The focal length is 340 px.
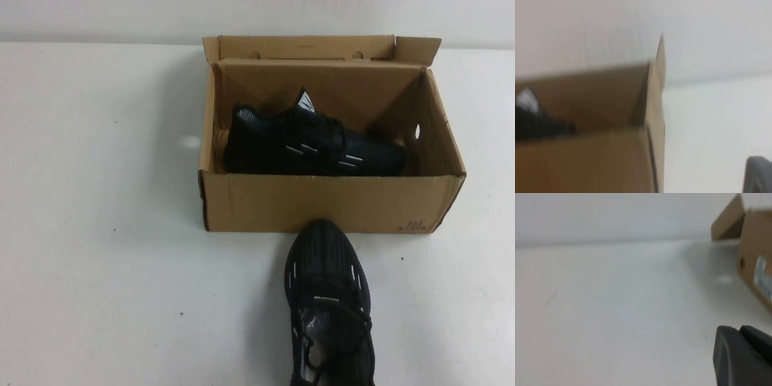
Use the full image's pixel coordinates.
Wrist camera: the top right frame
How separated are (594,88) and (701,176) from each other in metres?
0.219

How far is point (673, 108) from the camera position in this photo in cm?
66.7

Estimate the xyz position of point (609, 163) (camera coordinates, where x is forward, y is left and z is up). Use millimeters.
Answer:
(350, 35, -69)

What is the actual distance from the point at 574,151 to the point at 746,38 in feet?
1.723

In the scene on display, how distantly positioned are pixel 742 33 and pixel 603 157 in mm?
506

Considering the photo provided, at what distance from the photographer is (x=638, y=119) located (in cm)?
56.3

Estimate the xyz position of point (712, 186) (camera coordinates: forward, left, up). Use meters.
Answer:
(0.429, -0.087, -0.114)

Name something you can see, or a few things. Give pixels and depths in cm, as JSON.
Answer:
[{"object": "box", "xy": [574, 186], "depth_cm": 36.2}]

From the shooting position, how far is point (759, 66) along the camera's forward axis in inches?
30.33

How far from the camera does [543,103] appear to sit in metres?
0.559

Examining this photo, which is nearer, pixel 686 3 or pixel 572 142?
pixel 572 142

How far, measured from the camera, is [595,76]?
0.540 m

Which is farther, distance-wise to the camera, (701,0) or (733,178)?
(701,0)

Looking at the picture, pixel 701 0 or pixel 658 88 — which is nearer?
pixel 658 88

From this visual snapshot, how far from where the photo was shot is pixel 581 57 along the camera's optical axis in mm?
775

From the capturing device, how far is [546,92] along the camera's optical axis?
1.814ft

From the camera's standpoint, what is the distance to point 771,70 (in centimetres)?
77.4

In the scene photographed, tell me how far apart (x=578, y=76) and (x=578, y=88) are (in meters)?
0.021
